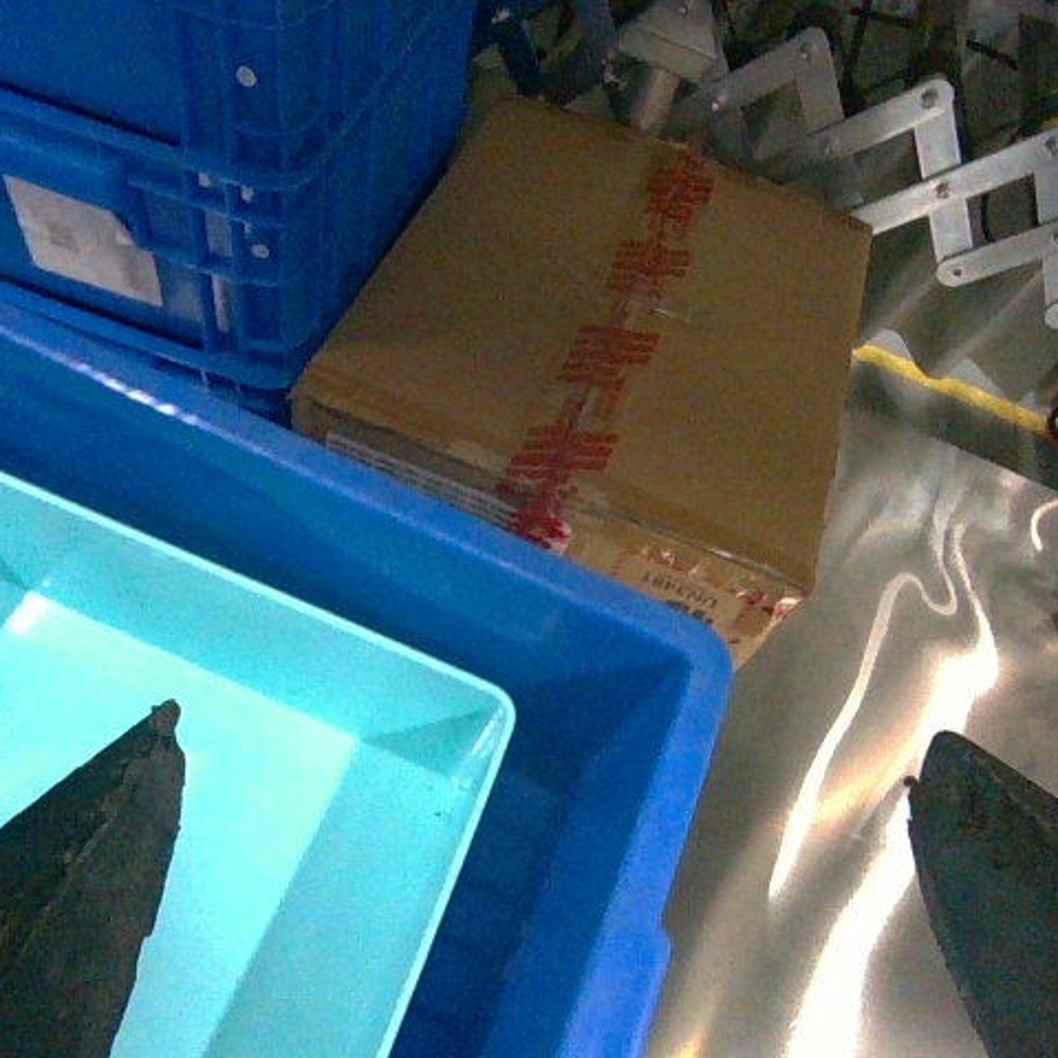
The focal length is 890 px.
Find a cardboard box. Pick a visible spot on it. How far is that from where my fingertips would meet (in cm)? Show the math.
Where the fingertips would meet: at (542, 749), depth ≈ 10.1 cm
Cardboard box: at (594, 351), depth ≈ 65.2 cm
Ahead = object depth − fingertip depth = 65.2 − 10.1 = 55.1 cm
Right of the fingertips ≈ 8.7 cm
Down from the fingertips ≈ -16.9 cm
Straight-line distance = √(ahead² + right² + down²) = √(55.1² + 8.7² + (-16.9)²) = 58.3 cm
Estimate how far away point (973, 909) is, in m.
0.088
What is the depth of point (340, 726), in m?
0.456
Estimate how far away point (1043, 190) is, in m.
0.767
